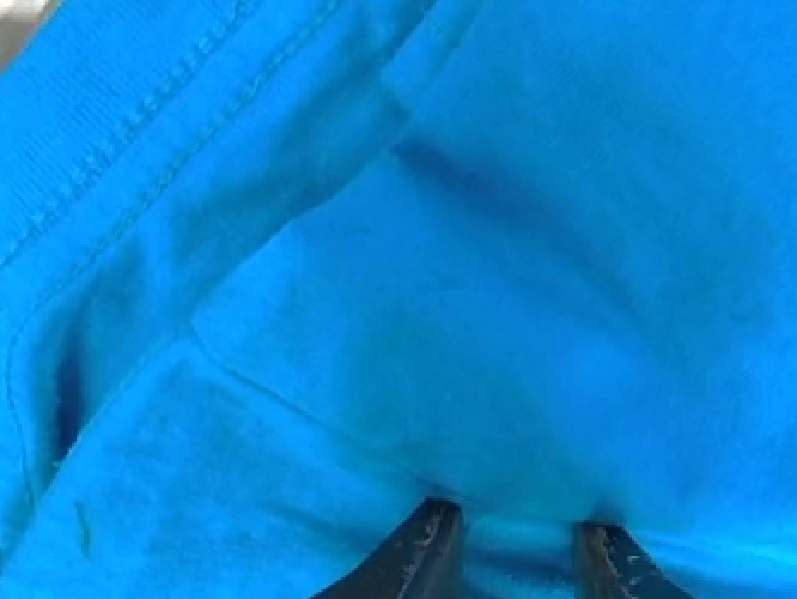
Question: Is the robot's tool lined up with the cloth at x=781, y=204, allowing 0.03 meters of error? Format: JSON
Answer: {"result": false}

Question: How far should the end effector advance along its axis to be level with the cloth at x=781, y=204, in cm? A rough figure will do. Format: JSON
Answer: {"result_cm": 2}

